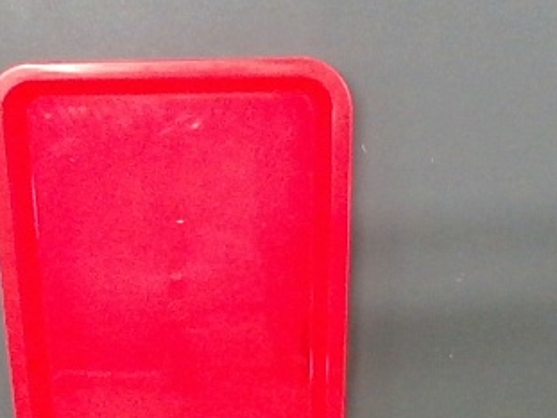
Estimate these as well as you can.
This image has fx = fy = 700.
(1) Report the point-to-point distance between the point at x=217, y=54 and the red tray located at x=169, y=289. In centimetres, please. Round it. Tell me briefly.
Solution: ~19 cm
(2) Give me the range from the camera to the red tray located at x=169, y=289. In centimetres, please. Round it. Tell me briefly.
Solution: Around 55 cm.
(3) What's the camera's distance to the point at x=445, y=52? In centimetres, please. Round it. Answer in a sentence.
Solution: It's roughly 53 cm from the lens.
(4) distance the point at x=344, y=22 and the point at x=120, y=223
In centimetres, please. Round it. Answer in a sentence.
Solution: My estimate is 23 cm.
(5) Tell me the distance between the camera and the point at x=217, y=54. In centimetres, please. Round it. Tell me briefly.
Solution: Somewhere near 52 cm.
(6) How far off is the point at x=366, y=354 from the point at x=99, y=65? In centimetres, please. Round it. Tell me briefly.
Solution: ~31 cm
